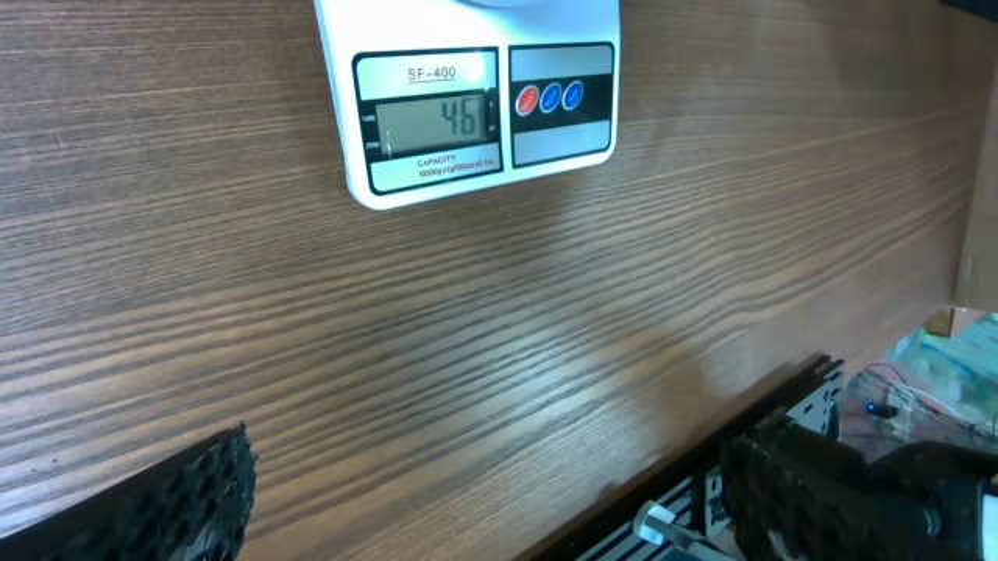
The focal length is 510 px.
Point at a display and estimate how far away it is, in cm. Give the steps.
Pixel: (442, 122)
Edges: (428, 98), (434, 147)
Size in pixels = sqrt((434 - 428)^2 + (147 - 98)^2) = 49 px
Physical size: about 2.0 cm
Depth = focal length * physical size / size in pixels = 510 * 2.0 / 49 = 20.8 cm
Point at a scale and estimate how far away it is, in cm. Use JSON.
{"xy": [476, 83], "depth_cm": 22.0}
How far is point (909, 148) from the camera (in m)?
0.542
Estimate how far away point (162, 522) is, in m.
0.070
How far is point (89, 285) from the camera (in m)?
0.175
